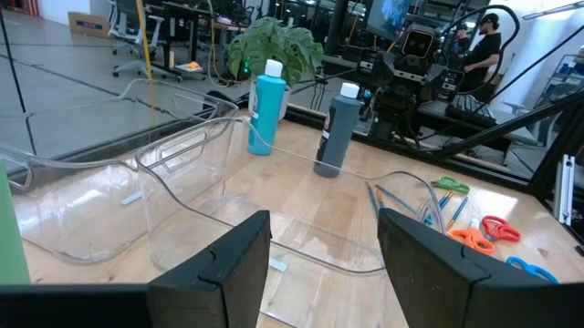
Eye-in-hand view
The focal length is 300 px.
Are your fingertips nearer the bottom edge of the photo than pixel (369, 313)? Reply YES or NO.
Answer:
NO
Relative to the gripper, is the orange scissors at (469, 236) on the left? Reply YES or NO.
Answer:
NO
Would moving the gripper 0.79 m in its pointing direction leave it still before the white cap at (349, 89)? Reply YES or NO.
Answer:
NO
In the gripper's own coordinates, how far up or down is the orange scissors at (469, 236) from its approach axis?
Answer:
18.5 cm down
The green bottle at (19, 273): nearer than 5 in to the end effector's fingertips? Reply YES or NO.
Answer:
NO
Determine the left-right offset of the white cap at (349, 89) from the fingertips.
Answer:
7.7 cm to the right
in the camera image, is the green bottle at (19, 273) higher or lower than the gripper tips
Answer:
lower
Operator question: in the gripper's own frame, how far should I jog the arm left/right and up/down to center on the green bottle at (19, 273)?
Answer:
17.6 cm to the left, 6.6 cm down
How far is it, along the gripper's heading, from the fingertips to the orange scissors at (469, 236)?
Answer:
around 27.0 cm
